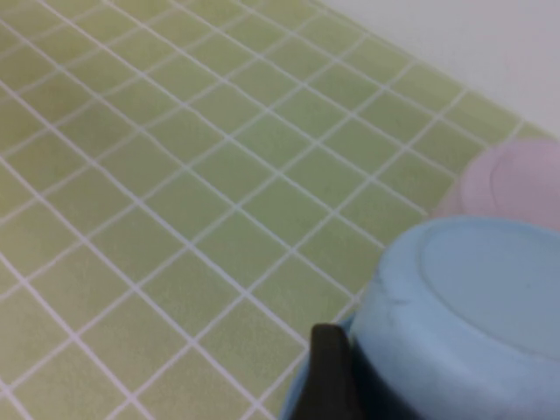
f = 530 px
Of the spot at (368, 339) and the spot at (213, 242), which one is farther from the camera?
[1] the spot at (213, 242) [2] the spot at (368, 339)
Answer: [1] the spot at (213, 242)
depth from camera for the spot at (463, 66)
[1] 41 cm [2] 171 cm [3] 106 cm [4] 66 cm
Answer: [1] 41 cm
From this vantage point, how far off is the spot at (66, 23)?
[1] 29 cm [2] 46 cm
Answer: [2] 46 cm
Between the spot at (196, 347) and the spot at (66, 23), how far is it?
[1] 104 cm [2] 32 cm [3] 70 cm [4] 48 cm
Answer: [2] 32 cm
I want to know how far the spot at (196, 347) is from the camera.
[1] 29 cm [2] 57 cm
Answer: [1] 29 cm
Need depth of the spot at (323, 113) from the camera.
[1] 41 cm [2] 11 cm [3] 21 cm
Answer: [1] 41 cm
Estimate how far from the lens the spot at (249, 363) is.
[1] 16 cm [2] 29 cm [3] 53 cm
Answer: [2] 29 cm
